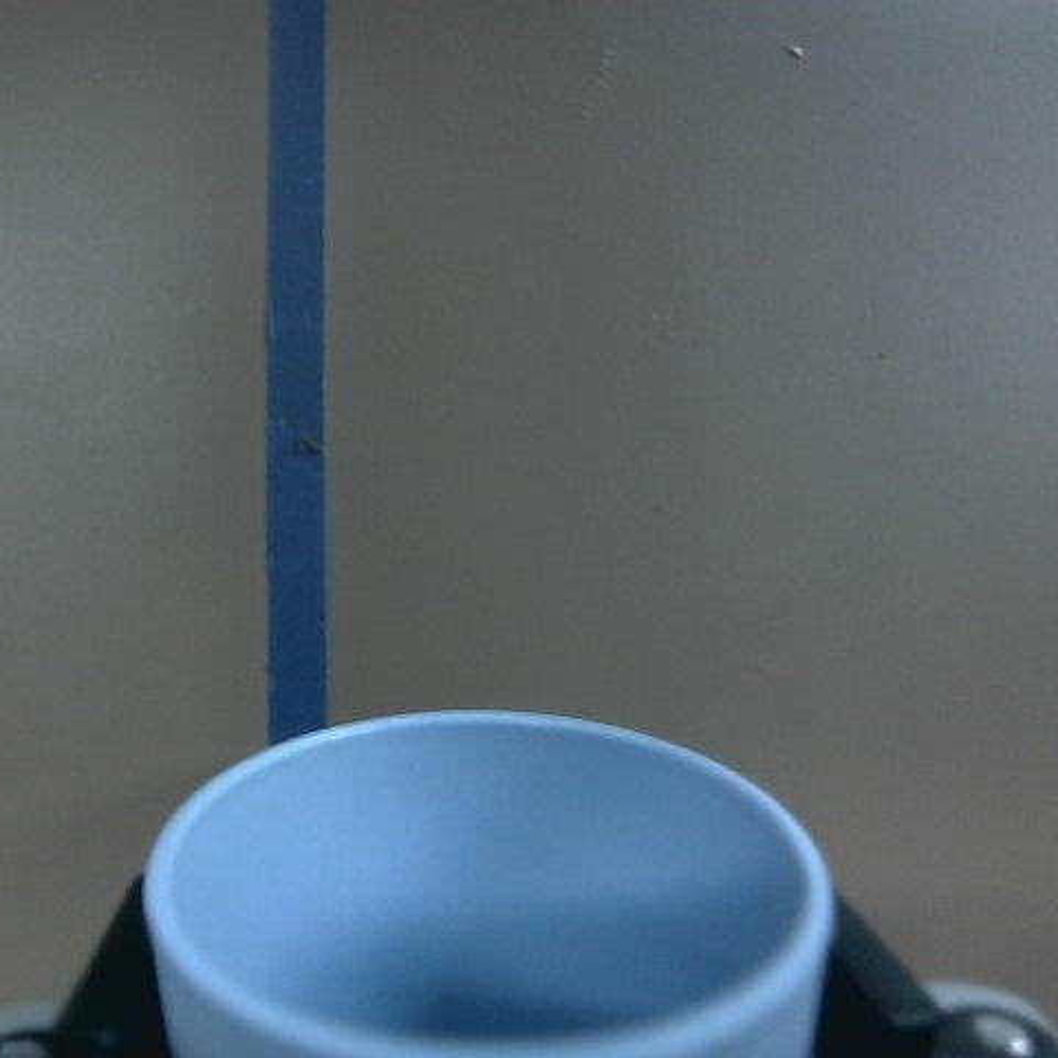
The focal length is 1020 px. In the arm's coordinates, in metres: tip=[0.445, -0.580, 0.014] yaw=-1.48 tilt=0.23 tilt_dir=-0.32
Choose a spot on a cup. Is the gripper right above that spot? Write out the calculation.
Cup: pixel (419, 882)
Spot straight below the gripper: (468, 901)
Offset right in the image ≈ -0.008 m
Offset up in the image ≈ 0.007 m
Image right, in the arm's axes = (cos(yaw), sin(yaw)) = (cos(-1.48), sin(-1.48)) = (0.091, -0.996)
Image up, in the arm's axes = (-sin(yaw), cos(yaw)) = (0.996, 0.091)
Move = offset right × image right + offset up × image up = -0.008 × (0.091, -0.996) + 0.007 × (0.996, 0.091) = (0.006, 0.009) m
New position = tip + move = (0.445, -0.580) + (0.006, 0.009) = (0.451, -0.571) m
Length of the move = √(0.006² + 0.009²) = 0.011 m
Lined up (within 0.02 m)? 0.011 < 0.02, so yes
